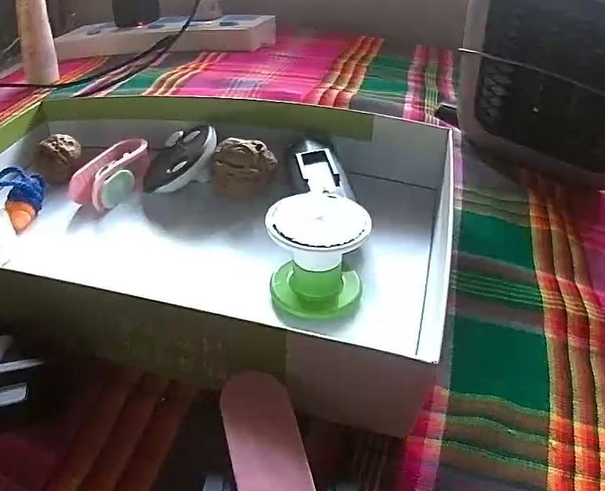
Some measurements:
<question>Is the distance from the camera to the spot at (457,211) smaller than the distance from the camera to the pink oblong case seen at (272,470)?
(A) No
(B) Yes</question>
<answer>(A) No</answer>
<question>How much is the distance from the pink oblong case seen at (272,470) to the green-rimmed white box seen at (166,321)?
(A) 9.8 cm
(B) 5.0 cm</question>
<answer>(B) 5.0 cm</answer>
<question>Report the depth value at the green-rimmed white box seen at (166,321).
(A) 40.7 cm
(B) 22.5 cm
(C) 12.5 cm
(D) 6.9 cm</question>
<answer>(C) 12.5 cm</answer>
